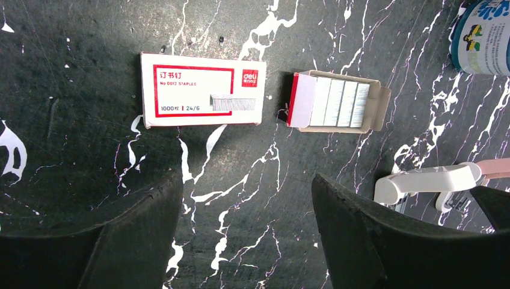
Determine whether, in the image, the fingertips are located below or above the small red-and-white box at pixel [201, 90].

below

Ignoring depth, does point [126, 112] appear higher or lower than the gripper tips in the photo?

higher

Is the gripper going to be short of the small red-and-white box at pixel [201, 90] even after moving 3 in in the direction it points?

no

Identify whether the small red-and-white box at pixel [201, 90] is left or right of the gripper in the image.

left

